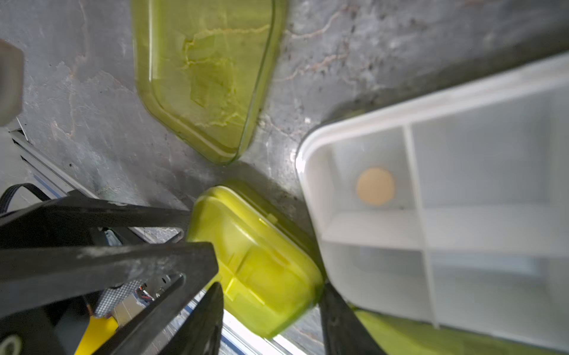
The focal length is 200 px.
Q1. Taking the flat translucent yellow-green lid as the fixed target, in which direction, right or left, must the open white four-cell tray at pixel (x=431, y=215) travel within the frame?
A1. left

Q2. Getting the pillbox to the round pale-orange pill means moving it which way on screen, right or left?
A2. right

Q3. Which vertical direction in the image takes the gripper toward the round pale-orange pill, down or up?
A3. up

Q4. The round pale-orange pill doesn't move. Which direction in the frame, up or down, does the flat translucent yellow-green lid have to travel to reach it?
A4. down

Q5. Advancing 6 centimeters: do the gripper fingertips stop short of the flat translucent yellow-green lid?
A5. No

